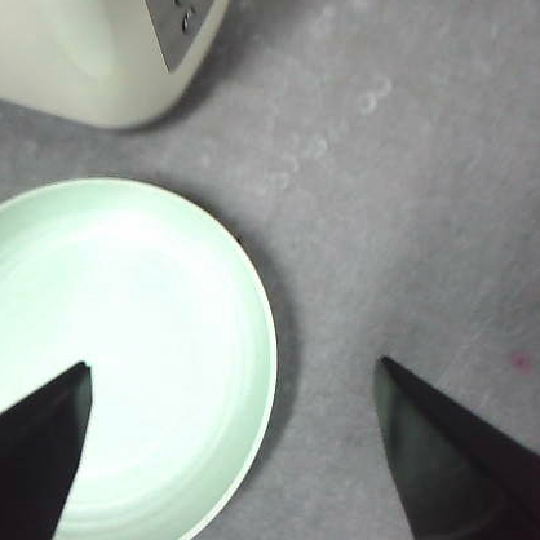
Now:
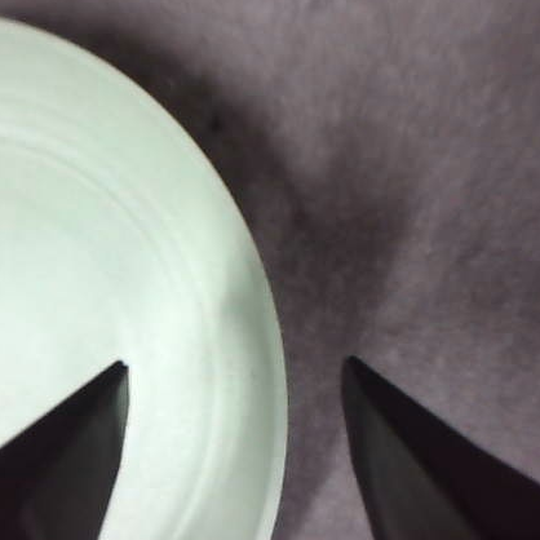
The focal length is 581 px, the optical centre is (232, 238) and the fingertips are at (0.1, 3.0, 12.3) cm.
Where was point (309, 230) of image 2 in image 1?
[284, 291]
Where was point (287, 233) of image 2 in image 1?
[274, 292]
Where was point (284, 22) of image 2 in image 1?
[273, 196]
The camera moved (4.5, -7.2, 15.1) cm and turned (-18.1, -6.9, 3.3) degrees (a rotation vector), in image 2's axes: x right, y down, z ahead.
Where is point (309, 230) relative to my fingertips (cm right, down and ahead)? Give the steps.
In image 1: (284, 291)
Lens distortion: small
With the camera's turn undone = (284, 291) rotated by (18.1, 6.9, -3.3) degrees = (356, 99)
Disparity in y = 99 - 230 = -131 px
Pixels from centre = 99 - 238 = -139 px
Depth = (focal length * move down - pixels from centre * move ahead) / disparity = (581 * (-7.2) - (-139) * 15.1) / (-131) = (-4183.2 - (-2098.9)) / (-131) = -2084.3 / (-131) = 15.9 cm
Right of the camera = (x - centre x) * depth / focal length = (309 - 232) * 15.9 / 581 = 2.1 cm
Down from the camera = (y - centre y) * depth / focal length = (230 - 238) * 15.9 / 581 = -0.2 cm
From the fingertips = (right, down, depth) - fingertips = (2.1, -0.2, 15.9) - (0.1, 3.0, 12.3) = (2.0, -3.2, 3.6) cm
Would closing now pinch that exact spot? no
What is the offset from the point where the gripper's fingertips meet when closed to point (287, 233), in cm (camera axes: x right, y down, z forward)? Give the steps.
In image 1: (274, 292)
Lens distortion: small
With the camera's turn undone = (274, 292) rotated by (18.1, 6.9, -3.3) degrees = (345, 101)
Disparity in y = 101 - 233 = -132 px
Pixels from centre = 101 - 238 = -137 px
Depth = (focal length * move down - pixels from centre * move ahead) / disparity = (581 * (-7.2) - (-137) * 15.1) / (-132) = (-4183.2 - (-2068.7)) / (-132) = -2114.5 / (-132) = 16.0 cm
Right of the camera = (x - centre x) * depth / focal length = (287 - 232) * 16.0 / 581 = 1.5 cm
Down from the camera = (y - centre y) * depth / focal length = (233 - 238) * 16.0 / 581 = -0.1 cm
From the fingertips = (right, down, depth) - fingertips = (1.5, -0.1, 16.0) - (0.1, 3.0, 12.3) = (1.4, -3.1, 3.7) cm
Would closing now pinch that exact spot? no
